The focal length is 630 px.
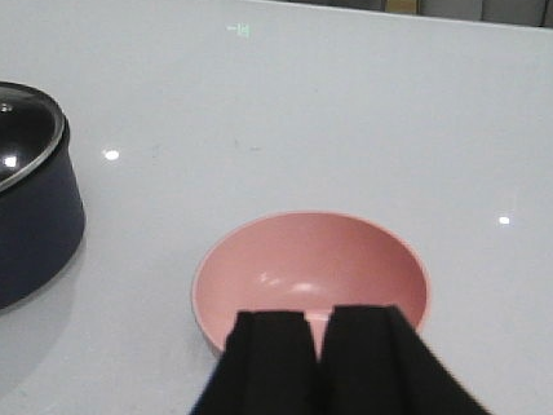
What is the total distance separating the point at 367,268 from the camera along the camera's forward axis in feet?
1.29

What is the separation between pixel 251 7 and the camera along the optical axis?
2.955 feet

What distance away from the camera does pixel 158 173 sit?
0.56 metres

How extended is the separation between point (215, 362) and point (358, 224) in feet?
0.40

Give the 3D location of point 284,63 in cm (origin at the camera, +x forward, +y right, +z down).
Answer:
(74.2, 1.0, -16.9)

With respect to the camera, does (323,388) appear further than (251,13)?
No

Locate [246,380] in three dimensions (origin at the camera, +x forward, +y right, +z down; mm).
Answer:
(91, -4, 24)

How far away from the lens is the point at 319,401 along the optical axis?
0.09 meters

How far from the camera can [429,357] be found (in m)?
0.09

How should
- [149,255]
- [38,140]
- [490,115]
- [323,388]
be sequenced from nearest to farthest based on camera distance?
[323,388] < [38,140] < [149,255] < [490,115]

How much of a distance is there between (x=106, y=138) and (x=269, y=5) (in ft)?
1.31

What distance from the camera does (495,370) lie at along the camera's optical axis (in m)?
0.38

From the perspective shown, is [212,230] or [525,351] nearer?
[525,351]

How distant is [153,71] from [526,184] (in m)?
0.43

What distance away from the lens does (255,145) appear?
59.4cm

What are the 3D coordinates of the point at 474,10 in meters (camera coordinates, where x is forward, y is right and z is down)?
(1.198, 0.381, -0.377)

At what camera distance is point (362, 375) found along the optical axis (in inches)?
3.53

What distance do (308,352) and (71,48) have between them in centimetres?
77.2

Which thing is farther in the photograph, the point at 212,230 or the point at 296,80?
the point at 296,80

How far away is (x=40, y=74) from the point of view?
2.398ft

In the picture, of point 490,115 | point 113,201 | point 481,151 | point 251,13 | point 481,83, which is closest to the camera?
point 113,201

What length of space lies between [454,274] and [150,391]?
217 mm

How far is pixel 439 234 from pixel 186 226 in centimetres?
19.4
